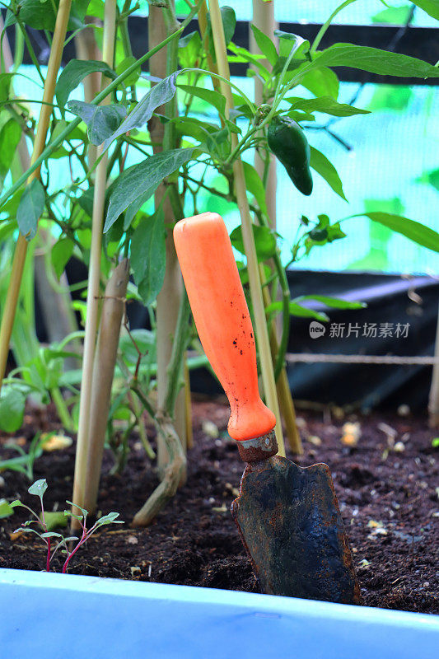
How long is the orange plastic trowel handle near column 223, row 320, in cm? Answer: I make the orange plastic trowel handle near column 223, row 320 about 13cm.
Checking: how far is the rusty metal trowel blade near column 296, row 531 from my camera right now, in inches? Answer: It's 22in away.
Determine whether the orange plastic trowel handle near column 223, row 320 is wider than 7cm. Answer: No.
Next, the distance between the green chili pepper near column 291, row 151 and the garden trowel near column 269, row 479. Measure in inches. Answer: Close to 8in.
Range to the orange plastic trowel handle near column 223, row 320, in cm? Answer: Somewhere near 51cm.
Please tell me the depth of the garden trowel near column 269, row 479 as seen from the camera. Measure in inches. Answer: 22in.
